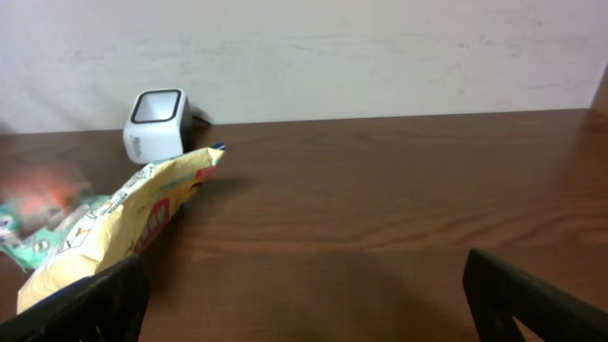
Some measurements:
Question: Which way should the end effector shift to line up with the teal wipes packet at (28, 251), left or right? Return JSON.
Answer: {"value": "left"}

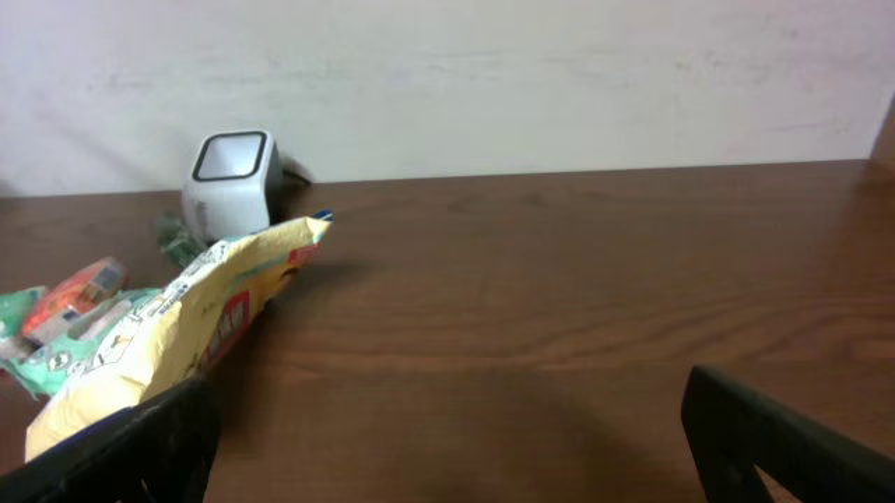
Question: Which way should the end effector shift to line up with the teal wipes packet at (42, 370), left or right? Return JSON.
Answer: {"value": "left"}

